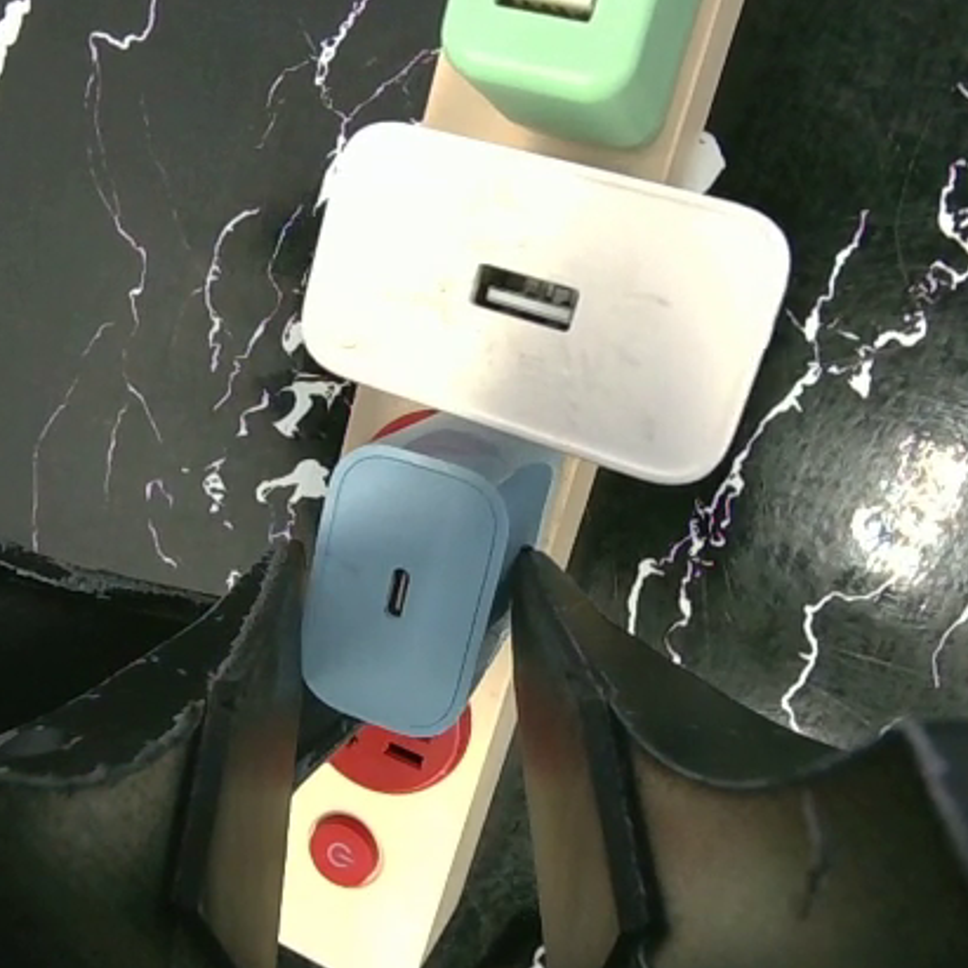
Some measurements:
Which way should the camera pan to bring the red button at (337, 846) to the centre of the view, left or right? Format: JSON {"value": "left"}
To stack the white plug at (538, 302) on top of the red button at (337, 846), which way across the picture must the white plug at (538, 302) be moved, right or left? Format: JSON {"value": "left"}
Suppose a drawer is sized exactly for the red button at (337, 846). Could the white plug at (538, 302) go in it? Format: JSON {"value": "no"}
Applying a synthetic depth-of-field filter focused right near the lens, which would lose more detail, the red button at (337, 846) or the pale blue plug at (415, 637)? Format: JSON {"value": "the red button"}
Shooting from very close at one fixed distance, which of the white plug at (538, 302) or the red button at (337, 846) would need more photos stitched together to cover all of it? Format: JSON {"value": "the white plug"}
